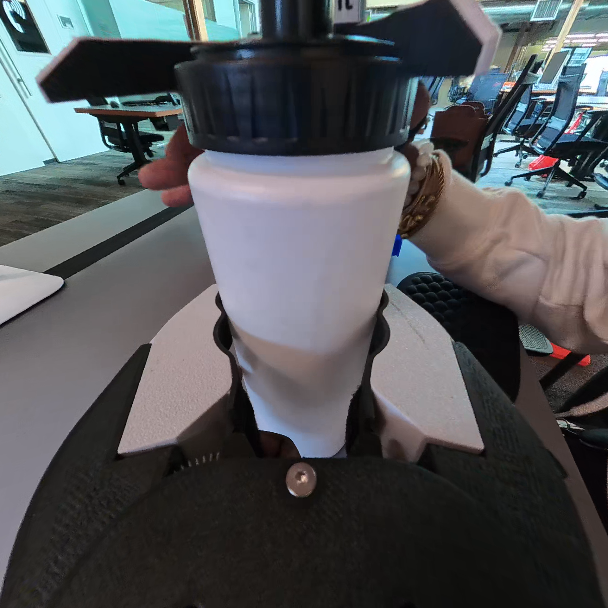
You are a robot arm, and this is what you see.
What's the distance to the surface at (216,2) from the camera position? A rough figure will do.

About 4.7 m.

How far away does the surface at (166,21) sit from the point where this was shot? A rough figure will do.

About 4.2 m.

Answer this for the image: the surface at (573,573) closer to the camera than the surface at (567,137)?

Yes.

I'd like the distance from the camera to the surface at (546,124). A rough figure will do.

About 2.7 m.

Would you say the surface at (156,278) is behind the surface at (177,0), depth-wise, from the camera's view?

No.

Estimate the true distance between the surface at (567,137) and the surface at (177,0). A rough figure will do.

About 6.0 m.

